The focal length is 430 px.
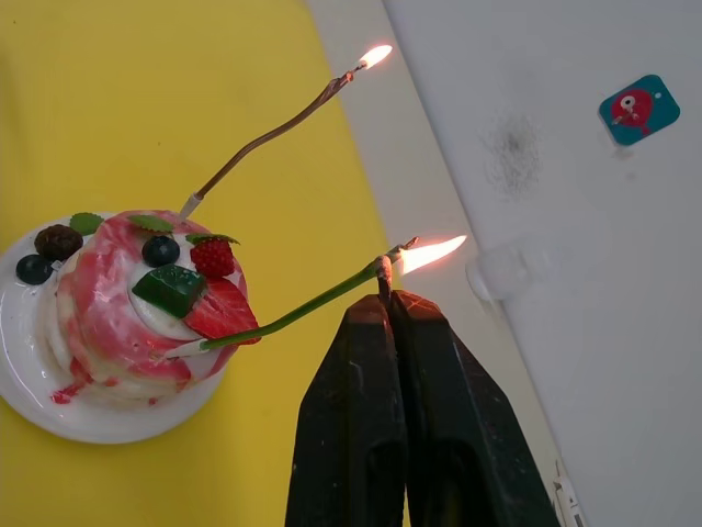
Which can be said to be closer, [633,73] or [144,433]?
[144,433]

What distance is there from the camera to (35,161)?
0.767 feet

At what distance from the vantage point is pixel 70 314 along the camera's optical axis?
17.6 centimetres

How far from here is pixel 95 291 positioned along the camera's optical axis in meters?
0.170

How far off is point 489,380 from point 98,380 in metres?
0.171

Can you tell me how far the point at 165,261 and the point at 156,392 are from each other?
5.9cm

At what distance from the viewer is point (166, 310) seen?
17.6 cm

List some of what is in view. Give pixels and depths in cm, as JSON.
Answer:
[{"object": "match", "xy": [385, 279], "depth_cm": 10.7}, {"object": "cake", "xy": [136, 298], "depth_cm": 17.4}]

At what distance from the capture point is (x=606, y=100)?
582mm

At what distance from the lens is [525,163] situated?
0.643 m

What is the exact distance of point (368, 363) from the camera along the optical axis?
70 millimetres

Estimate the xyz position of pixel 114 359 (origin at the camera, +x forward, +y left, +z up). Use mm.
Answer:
(170, 94, -39)

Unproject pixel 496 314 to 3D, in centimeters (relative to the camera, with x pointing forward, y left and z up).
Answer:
(62.0, -20.8, -7.7)

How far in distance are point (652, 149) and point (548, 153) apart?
0.125 meters

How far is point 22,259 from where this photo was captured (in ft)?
0.660

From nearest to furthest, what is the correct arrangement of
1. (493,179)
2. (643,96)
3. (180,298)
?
1. (180,298)
2. (643,96)
3. (493,179)

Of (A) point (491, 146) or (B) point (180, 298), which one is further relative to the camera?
(A) point (491, 146)

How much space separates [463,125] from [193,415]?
617 mm
